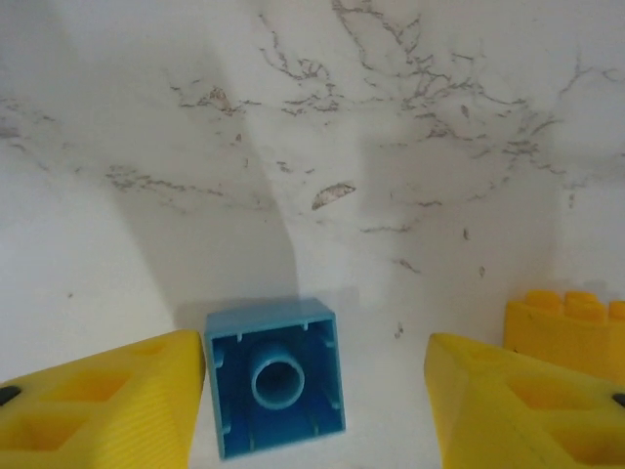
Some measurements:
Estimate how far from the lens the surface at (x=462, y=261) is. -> ~0.129 m
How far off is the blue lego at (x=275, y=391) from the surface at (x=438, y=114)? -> ~0.098 m
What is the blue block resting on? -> The blue block is resting on a white surface with a grey marble-like pattern.
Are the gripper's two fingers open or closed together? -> open
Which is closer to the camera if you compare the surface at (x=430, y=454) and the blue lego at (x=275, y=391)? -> The blue lego at (x=275, y=391)
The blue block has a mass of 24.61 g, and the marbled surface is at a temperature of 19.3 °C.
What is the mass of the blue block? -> 24.61 g
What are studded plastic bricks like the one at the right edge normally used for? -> They are normally used as toys that snap together to build things.
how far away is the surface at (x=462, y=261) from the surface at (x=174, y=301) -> ~0.093 m
